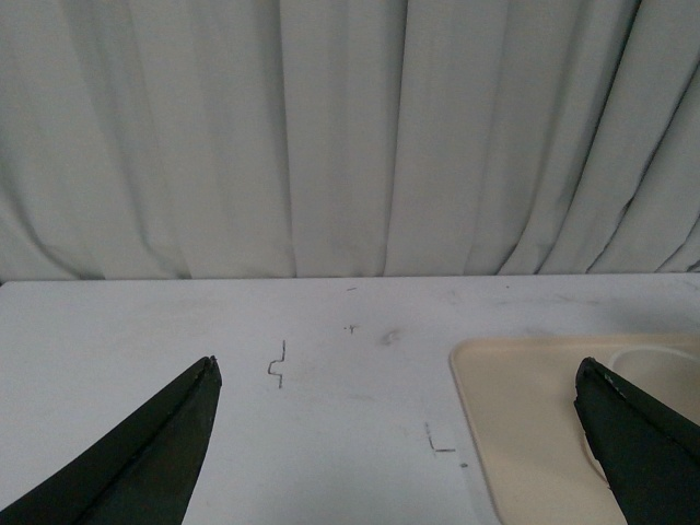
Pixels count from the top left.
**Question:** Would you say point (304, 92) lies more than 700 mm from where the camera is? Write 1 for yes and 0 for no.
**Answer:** 0

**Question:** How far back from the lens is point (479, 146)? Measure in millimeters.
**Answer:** Roughly 491 mm from the viewpoint.

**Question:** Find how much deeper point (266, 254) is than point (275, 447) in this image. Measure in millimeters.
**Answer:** Estimated 202 mm.

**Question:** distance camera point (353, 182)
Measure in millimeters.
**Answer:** The camera is 512 mm from point (353, 182).

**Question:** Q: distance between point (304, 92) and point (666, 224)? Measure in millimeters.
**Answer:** 486 mm

